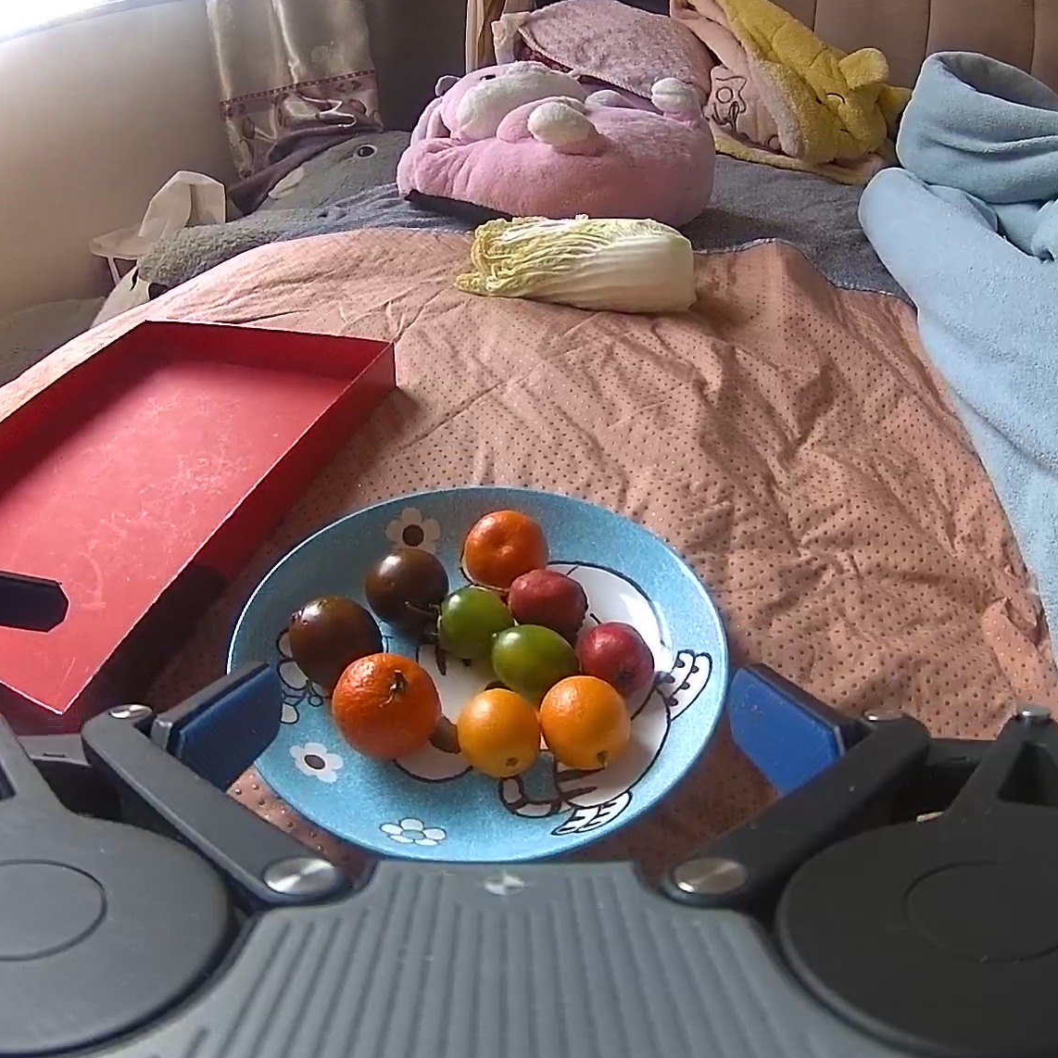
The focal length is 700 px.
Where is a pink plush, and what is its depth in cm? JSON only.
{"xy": [510, 142], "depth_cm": 66.3}
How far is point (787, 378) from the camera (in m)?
0.45
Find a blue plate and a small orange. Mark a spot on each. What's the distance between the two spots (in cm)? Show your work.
Blue plate: pixel (417, 807), depth ≈ 23.7 cm
Small orange: pixel (386, 702), depth ≈ 23.8 cm
Gap in the image plane ≈ 4.2 cm
Depth gap = 23.8 − 23.7 = 0.1 cm
Distance = √(gap in the image plane² + depth gap²) = √(4.2² + 0.1²) = 4.2 cm
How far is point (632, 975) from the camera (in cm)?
4.4
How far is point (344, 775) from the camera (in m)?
0.24
